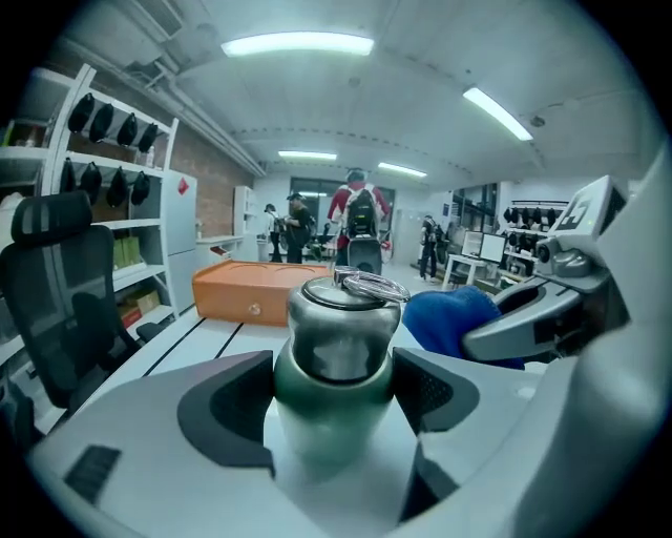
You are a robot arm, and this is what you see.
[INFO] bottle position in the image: (x=335, y=368)
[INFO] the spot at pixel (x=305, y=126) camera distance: 8 feet
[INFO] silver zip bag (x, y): not in view
